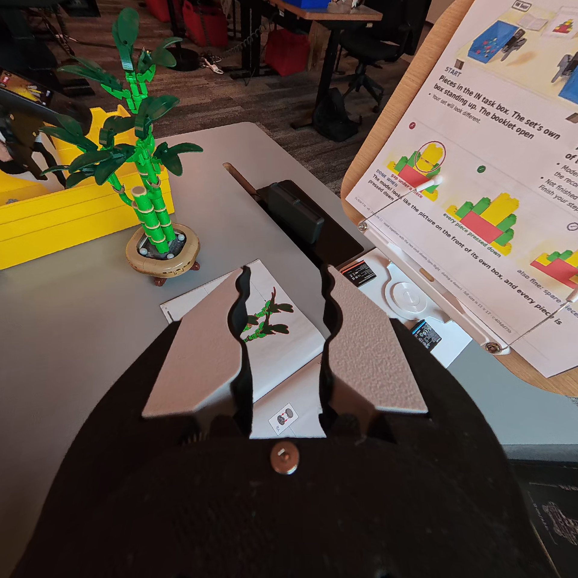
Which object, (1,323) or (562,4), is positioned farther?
(1,323)

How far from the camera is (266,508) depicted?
0.142 feet

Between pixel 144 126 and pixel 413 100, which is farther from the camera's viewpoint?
pixel 413 100

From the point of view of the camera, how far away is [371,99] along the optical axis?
2.733 meters

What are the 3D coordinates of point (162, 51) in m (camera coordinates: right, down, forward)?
(-0.109, -0.205, 0.209)

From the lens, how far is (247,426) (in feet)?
0.963

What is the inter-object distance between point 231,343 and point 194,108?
8.834ft

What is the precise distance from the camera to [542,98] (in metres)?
0.195

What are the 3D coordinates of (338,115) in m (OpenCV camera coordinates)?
(0.421, -1.485, 2.075)

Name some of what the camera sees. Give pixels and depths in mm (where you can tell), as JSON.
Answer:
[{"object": "bamboo model", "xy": [147, 175]}, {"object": "grey table", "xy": [62, 312], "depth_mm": 340}, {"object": "open booklet", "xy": [281, 337], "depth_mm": 358}]

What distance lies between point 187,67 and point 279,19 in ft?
4.115

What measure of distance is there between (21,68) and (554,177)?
205.4cm

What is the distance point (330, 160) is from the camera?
196.7 cm

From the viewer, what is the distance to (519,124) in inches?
8.16

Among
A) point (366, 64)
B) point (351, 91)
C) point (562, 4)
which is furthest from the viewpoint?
point (351, 91)

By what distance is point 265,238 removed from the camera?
0.465m

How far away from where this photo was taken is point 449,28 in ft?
0.745

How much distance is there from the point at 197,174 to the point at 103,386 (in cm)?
44.8
